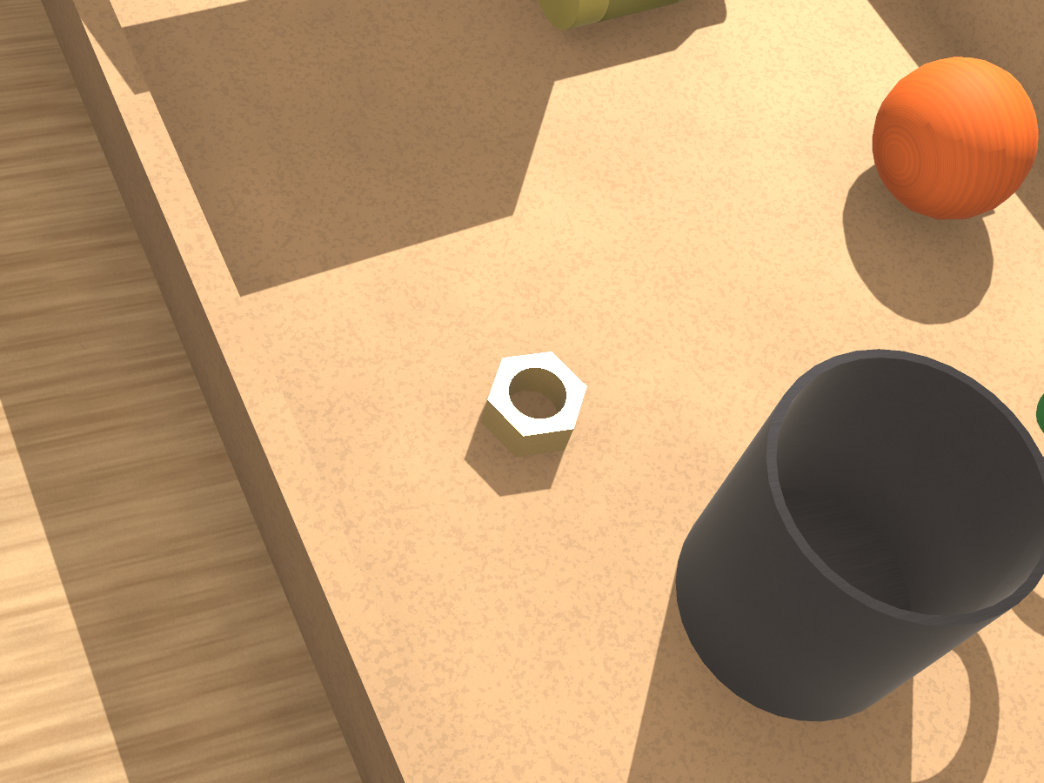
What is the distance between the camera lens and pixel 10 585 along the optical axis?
410mm

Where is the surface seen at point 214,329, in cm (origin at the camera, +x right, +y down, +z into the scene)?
(-9.2, -1.9, 38.2)

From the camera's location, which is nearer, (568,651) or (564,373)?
(568,651)

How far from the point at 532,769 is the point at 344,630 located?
0.320ft

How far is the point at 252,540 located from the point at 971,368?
28.9 cm

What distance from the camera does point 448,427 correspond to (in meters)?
0.460

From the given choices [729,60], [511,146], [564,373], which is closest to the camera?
[564,373]

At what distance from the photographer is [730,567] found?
391 mm

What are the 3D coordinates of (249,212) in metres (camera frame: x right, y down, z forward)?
(-0.105, -0.069, 0.492)

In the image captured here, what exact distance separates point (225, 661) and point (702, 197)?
269 mm

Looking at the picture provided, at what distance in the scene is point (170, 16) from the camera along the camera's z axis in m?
0.534

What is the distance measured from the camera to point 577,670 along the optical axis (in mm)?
423

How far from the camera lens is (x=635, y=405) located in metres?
0.477

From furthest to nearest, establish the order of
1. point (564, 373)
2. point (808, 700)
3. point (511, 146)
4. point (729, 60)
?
point (729, 60) → point (511, 146) → point (564, 373) → point (808, 700)

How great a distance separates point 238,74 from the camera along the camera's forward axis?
52.5 centimetres

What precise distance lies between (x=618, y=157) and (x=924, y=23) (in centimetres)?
18.5

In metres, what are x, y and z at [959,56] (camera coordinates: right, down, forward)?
(0.206, -0.158, 0.601)

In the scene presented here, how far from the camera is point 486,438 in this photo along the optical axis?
0.461 meters

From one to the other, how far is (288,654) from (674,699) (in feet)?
0.420

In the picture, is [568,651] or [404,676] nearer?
[404,676]

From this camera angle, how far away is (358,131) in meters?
0.520

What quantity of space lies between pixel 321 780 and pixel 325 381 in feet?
0.462
